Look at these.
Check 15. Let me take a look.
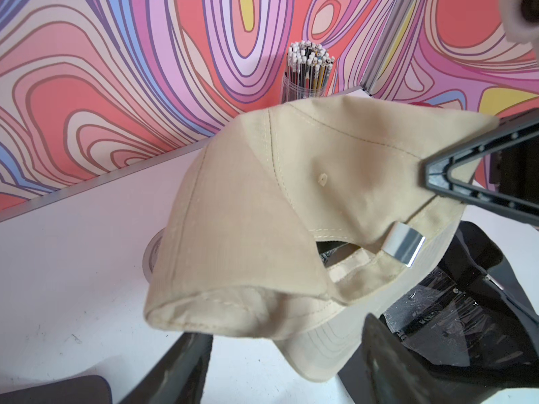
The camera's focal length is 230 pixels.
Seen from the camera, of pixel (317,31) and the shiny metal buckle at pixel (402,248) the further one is pixel (317,31).
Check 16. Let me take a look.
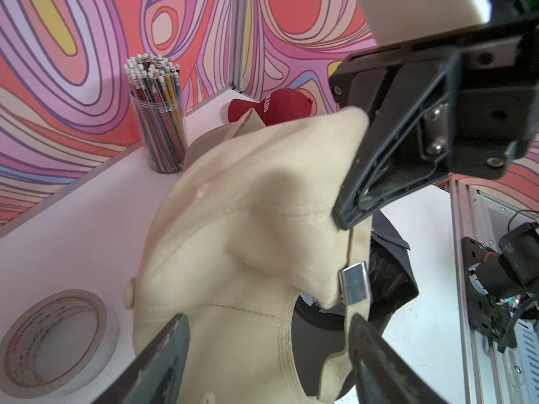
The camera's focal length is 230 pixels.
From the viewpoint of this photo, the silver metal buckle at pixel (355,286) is 138 mm away.
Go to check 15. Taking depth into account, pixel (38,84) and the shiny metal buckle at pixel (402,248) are 452 mm apart.
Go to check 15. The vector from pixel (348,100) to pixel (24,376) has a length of 434 mm.
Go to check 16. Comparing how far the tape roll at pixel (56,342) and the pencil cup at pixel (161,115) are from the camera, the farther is the pencil cup.
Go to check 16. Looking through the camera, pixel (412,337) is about 364 mm away.
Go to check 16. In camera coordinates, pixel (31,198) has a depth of 384 mm.
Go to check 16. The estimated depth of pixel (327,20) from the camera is 564 mm.
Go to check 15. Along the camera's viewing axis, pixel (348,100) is 166 mm out.
